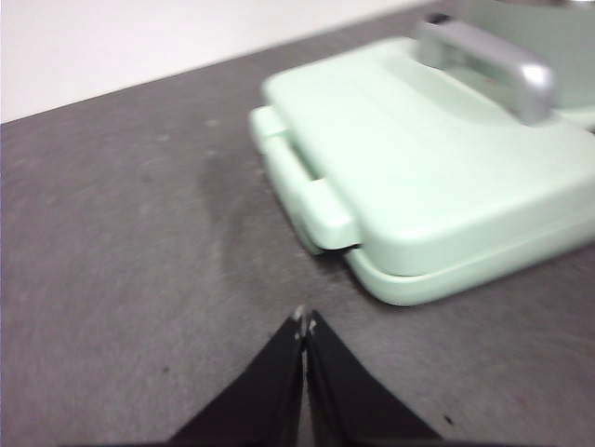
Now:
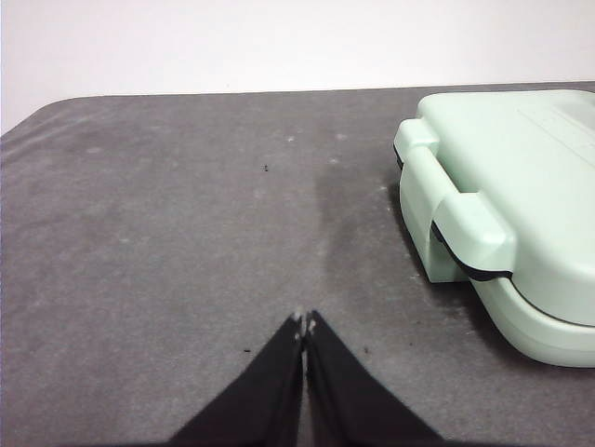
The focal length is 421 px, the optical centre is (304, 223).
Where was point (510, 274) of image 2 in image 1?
[359, 245]
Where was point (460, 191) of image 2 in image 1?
[313, 177]
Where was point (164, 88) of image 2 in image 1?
[16, 112]
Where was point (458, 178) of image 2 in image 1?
[311, 163]
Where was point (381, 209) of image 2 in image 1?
[263, 194]
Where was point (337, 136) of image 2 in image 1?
[208, 123]
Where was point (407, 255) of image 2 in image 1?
[292, 234]
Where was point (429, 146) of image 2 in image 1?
[281, 135]
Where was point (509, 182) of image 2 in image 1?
[345, 165]
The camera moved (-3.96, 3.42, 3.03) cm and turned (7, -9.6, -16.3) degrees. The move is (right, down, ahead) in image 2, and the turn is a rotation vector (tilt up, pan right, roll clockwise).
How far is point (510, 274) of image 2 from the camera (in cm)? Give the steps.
Match in image 1: (359, 245)
Lens distortion: small
With the camera's turn undone = (359, 245) rotated by (-7, 9.6, 16.3) degrees = (417, 324)
Parallax in x = 417 − 510 = -93 px
Pixels from centre = 417 − 304 = 113 px
Depth = (focal length × move right − pixels from centre × move ahead) / parallax = (421 × (-3.96) − 113 × 3.03) / (-93) = (-1667.16 − 342.39) / (-93) = -2009.55 / (-93) = 21.6 cm
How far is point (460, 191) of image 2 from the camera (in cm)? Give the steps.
Match in image 1: (313, 177)
Lens distortion: small
With the camera's turn undone = (313, 177) rotated by (-7, 9.6, 16.3) degrees = (389, 242)
Parallax in x = 389 − 460 = -71 px
Pixels from centre = 389 − 304 = 85 px
Depth = (focal length × move right − pixels from centre × move ahead) / parallax = (421 × (-3.96) − 85 × 3.03) / (-71) = (-1667.16 − 257.55) / (-71) = -1924.71 / (-71) = 27.1 cm
